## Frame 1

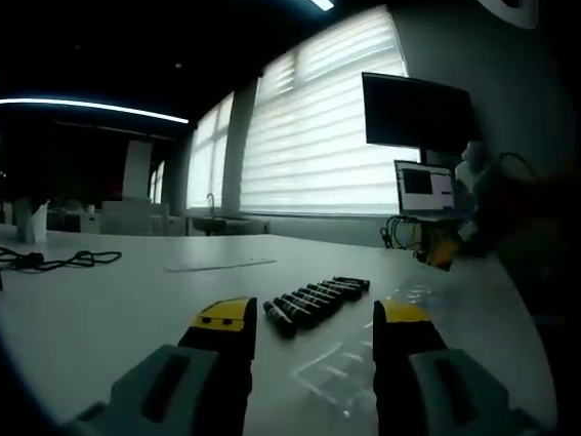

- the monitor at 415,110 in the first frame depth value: 0.86 m
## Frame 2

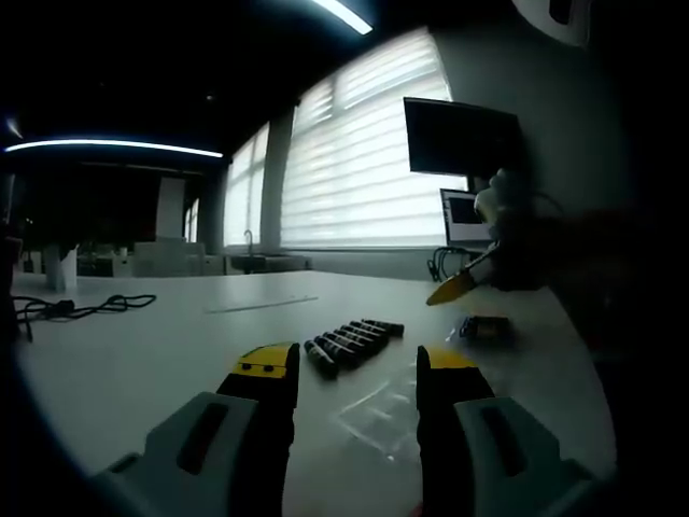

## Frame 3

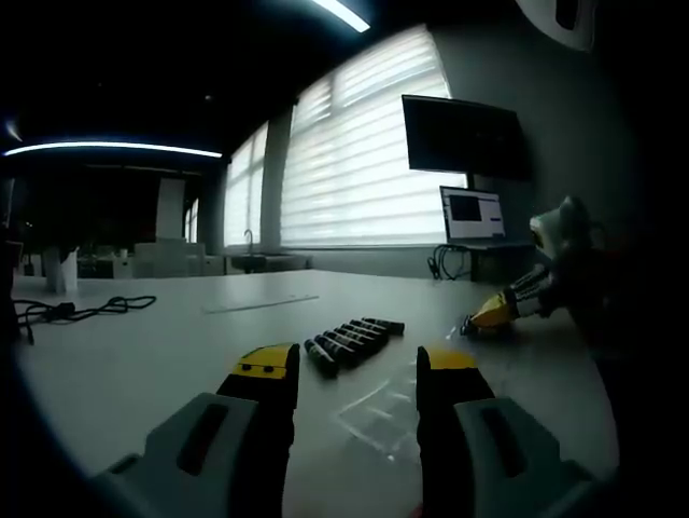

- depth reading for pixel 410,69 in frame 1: 1.04 m
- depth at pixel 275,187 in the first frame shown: 2.03 m
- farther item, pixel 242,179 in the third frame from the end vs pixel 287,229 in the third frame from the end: Pixel 242,179 in the third frame from the end
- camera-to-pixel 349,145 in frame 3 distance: 1.74 m
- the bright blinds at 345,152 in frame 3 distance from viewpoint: 1.77 m
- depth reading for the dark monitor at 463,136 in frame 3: 0.88 m
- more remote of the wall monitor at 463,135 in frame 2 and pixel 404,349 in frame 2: The wall monitor at 463,135 in frame 2
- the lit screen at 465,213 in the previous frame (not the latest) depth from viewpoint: 0.87 m
